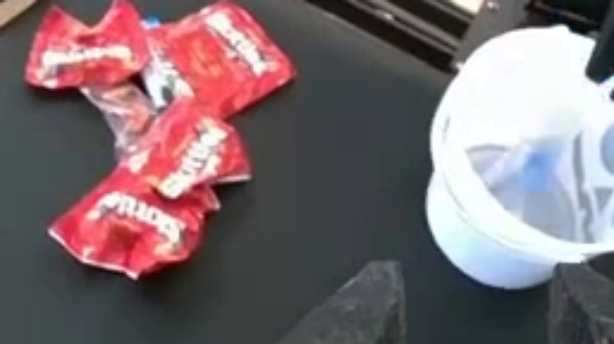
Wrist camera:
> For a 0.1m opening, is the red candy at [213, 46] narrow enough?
Yes.
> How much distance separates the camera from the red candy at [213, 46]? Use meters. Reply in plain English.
Close to 0.550m.
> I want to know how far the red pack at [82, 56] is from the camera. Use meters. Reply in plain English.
0.506m from the camera.
